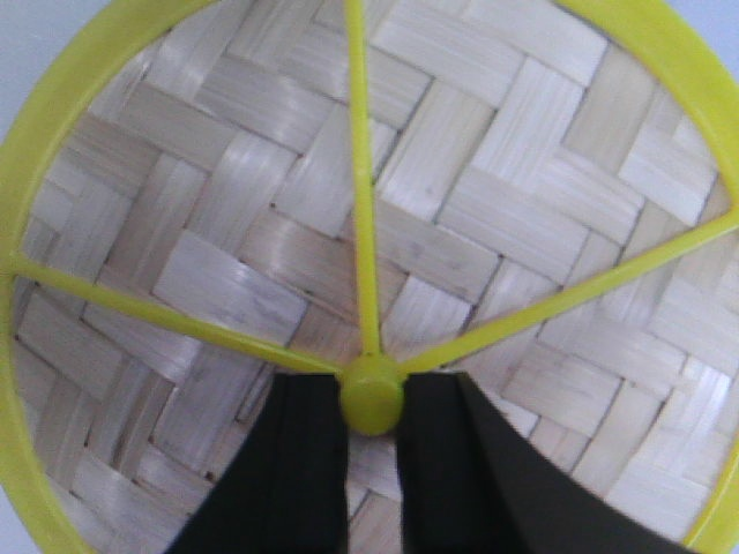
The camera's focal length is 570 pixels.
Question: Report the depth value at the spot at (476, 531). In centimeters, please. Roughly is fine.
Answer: 8

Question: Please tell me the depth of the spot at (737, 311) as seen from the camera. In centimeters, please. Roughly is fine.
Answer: 13

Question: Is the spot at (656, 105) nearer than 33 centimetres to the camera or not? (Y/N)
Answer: Y.

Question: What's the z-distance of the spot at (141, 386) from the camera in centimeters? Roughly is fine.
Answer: 13

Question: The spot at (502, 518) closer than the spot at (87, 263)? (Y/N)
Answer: Y.

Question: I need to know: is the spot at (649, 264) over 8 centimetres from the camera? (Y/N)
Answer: Y.

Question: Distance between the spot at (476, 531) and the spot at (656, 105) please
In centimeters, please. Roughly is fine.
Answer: 11

